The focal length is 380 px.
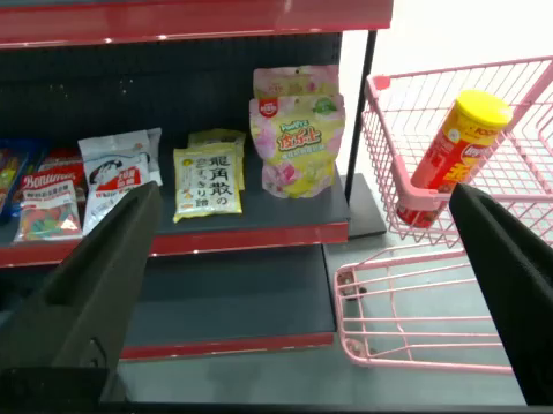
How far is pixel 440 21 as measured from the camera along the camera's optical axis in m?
2.472

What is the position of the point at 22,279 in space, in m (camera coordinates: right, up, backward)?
(-0.732, -0.210, -1.083)

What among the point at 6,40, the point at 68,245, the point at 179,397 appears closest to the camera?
the point at 6,40

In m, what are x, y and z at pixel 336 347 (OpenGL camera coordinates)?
(0.168, -0.398, -1.069)

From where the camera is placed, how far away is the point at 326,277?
3.538ft

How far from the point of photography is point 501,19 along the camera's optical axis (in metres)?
2.499

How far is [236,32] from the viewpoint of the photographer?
414mm

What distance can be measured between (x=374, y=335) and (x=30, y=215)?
0.815m

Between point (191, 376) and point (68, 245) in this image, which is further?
point (191, 376)

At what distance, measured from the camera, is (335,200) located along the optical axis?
29.85 inches

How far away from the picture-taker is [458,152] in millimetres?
479

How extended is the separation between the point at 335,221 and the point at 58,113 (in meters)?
0.638

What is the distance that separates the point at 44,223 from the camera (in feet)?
2.325

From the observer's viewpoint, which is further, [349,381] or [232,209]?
[349,381]

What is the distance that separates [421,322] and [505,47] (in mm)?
1945

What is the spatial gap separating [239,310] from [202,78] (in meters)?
0.596

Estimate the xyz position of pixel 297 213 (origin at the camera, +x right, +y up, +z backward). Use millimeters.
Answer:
(40, -14, -736)

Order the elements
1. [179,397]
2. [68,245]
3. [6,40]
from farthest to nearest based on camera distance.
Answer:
[179,397]
[68,245]
[6,40]

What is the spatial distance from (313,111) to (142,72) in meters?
0.365

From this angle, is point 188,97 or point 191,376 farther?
point 191,376

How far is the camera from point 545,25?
2.431 metres

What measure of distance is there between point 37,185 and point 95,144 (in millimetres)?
134

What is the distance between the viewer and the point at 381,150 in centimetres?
63.5
